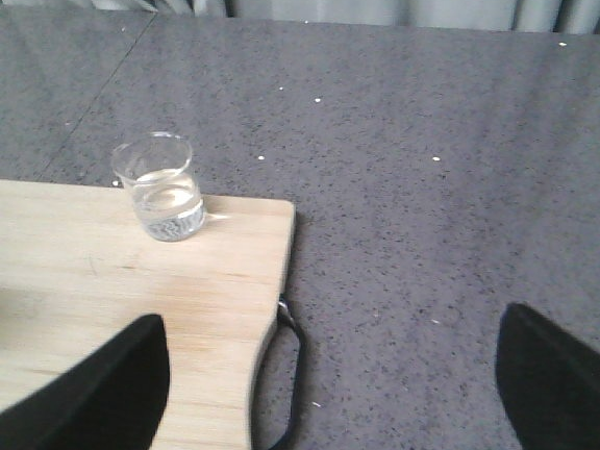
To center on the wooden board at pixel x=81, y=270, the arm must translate left.
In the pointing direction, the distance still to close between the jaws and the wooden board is 0.21 metres.
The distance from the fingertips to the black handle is 0.21 metres.
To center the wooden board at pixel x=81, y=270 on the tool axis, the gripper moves 0.17 metres to the left and 0.09 metres down.
